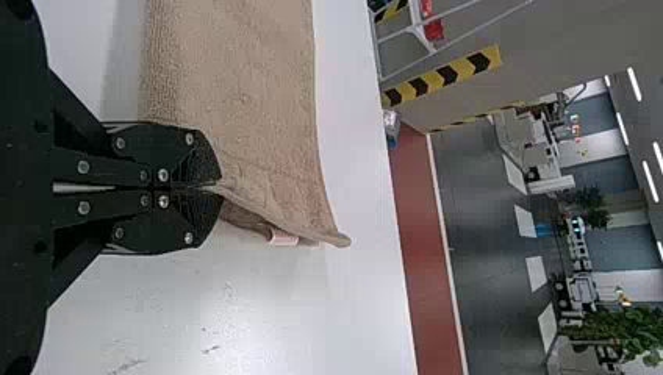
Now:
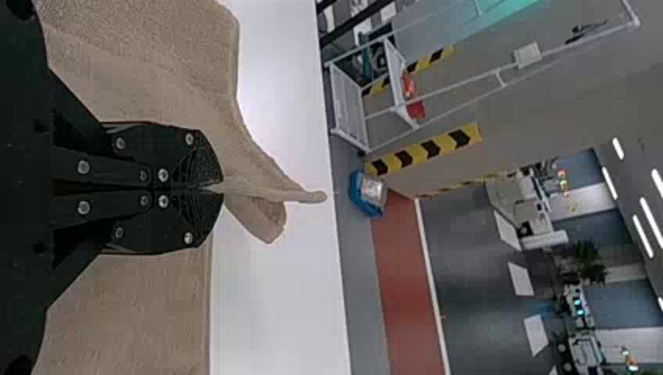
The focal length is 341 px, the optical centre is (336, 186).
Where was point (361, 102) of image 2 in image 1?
[374, 27]
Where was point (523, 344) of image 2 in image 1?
[524, 281]
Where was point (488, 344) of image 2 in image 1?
[492, 278]
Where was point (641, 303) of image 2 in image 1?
[641, 247]
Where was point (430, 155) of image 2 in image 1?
[447, 82]
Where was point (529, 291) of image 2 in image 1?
[532, 233]
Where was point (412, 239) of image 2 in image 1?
[422, 174]
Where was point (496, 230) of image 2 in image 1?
[504, 173]
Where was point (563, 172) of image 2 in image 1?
[576, 116]
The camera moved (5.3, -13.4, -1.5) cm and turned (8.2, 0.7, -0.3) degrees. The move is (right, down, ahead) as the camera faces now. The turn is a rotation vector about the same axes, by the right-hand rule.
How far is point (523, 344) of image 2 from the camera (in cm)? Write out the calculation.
Same point in image 1: (524, 281)
Lens distortion: small
With the camera's turn undone = (524, 281) rotated by (-8.2, -0.7, 0.3) degrees = (528, 336)
Parallax in y = 336 - 344 = -8 px, too small to triangulate
Depth by eye ~ 487.1 cm
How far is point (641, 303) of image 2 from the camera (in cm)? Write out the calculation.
Same point in image 1: (641, 247)
Lens distortion: small
With the camera's turn undone = (641, 247) rotated by (-8.2, -0.7, 0.3) degrees = (644, 300)
Parallax in x = 644 - 641 = 3 px, too small to triangulate
Depth by eye ~ 999.2 cm
